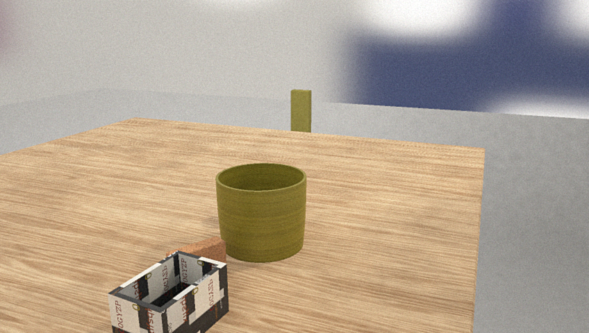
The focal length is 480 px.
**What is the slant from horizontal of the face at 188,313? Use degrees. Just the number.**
90

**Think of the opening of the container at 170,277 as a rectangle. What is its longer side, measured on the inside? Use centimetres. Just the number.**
6.4

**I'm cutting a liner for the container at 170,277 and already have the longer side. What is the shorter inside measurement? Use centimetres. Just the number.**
4.0

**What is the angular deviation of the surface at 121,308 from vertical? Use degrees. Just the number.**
0

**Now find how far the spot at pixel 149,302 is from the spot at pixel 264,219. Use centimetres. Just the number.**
12.6

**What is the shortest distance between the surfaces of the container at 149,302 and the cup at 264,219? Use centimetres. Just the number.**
7.1

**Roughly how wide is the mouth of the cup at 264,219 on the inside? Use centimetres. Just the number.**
8.4

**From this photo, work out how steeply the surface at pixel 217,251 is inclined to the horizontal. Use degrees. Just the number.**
90

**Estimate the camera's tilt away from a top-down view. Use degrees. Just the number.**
73

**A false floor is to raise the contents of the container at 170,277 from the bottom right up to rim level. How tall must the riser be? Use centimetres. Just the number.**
3.8

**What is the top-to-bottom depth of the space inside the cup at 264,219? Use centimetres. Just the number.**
6.8

